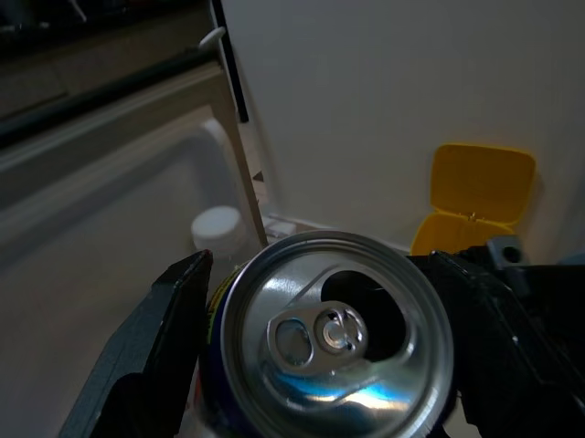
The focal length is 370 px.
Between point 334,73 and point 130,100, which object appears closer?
point 130,100

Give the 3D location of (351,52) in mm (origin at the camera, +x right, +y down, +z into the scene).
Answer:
(129, -366, 795)

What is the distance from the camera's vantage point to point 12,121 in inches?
7.81

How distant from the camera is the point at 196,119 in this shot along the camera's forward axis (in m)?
0.283

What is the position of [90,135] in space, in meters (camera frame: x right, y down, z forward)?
(-0.122, -0.051, 0.220)

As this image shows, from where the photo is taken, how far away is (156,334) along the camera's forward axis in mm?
67

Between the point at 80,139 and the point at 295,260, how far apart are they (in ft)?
0.616

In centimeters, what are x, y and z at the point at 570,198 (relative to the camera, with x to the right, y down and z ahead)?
(58.7, -4.5, 76.2)

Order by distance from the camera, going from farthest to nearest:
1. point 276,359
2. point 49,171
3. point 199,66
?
point 199,66 → point 49,171 → point 276,359

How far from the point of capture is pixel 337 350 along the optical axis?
0.248 feet

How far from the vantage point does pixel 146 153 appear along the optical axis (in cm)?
25.5

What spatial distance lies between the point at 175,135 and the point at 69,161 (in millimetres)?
78

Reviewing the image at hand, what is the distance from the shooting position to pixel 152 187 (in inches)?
11.32

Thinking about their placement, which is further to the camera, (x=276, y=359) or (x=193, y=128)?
(x=193, y=128)

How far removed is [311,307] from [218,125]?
0.796ft

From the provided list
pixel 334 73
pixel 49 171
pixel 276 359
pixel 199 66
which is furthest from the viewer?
pixel 334 73

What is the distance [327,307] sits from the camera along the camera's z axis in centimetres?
7.9

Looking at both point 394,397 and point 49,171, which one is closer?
point 394,397

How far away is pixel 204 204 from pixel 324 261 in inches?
10.31

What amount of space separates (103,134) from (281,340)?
0.206m

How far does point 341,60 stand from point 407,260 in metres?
0.818

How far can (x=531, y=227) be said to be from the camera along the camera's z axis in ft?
2.708

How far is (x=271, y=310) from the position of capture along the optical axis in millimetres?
81
